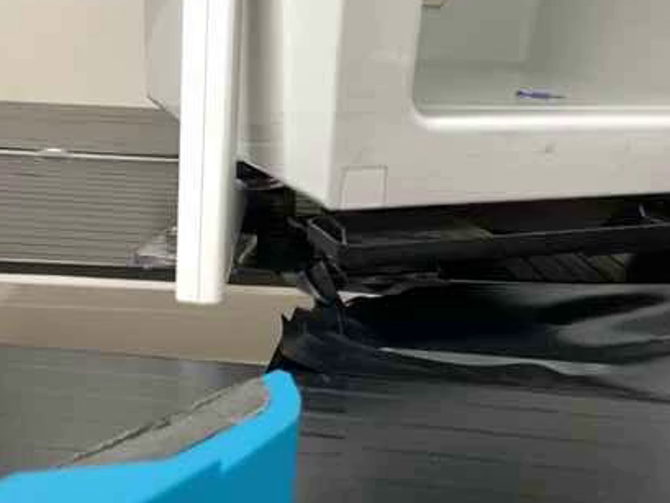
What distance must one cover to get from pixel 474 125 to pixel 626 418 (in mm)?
129

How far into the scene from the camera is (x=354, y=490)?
8.11 inches

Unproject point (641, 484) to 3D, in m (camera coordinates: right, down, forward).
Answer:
(0.089, 0.068, 0.220)

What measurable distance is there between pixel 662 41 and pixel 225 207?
13.97 inches

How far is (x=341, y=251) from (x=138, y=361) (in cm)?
9.0

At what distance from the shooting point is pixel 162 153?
61.0 centimetres

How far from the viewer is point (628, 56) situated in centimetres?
53.6

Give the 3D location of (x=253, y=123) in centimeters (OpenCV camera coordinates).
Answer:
(-3.7, -5.8, 33.6)

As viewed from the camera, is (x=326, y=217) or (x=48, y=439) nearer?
(x=48, y=439)

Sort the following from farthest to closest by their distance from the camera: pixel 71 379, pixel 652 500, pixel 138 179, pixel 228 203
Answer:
pixel 138 179
pixel 228 203
pixel 71 379
pixel 652 500

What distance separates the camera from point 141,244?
1.296 feet

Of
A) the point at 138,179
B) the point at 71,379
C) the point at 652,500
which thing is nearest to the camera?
the point at 652,500

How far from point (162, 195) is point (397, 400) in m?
0.29

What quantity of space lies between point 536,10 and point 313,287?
388 mm

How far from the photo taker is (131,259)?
1.212 feet

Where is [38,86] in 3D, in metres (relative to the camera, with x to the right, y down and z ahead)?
(-0.432, -0.241, 1.069)

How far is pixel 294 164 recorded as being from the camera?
30.7cm

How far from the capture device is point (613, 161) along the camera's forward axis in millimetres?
353

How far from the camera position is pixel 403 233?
12.28 inches

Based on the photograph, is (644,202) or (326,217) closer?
(326,217)

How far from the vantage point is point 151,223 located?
1.423 ft

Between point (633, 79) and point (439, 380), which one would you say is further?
point (633, 79)

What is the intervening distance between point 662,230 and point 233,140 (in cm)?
21.2
